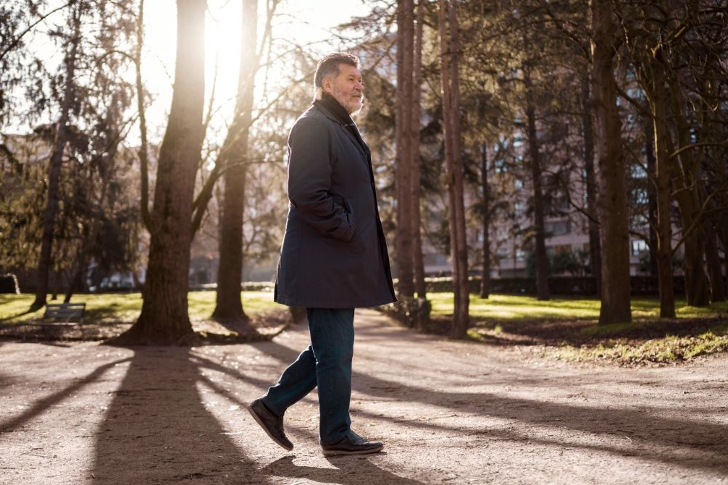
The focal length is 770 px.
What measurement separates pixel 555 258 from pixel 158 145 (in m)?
41.7

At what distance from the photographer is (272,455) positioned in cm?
463

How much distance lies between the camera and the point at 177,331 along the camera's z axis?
14.3 m

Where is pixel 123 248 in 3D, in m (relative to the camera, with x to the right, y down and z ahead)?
(-12.62, 0.32, 40.64)

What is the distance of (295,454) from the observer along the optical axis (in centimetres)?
464

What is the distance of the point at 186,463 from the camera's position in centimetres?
445

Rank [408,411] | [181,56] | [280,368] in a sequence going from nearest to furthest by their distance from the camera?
[408,411], [280,368], [181,56]

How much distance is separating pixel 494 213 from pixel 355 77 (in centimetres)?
3719

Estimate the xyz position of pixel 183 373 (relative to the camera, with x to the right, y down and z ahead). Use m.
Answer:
(-2.36, 1.71, 10.16)

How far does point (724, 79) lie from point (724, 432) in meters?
8.55

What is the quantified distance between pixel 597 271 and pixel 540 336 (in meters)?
18.8

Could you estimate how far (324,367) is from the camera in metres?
4.39

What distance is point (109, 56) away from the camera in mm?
16443

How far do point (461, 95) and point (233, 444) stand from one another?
21.9 meters

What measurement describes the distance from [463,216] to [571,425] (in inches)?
508

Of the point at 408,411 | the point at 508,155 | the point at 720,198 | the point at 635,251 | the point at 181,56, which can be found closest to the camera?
the point at 408,411

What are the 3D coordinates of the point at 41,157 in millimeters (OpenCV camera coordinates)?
(-12225, -3229, 29381)

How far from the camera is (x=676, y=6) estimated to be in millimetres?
13233

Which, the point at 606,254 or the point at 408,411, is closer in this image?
the point at 408,411

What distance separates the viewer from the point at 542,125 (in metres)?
37.9

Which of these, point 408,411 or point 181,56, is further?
point 181,56

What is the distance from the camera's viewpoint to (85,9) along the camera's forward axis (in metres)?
16.8

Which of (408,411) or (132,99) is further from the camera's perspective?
(132,99)
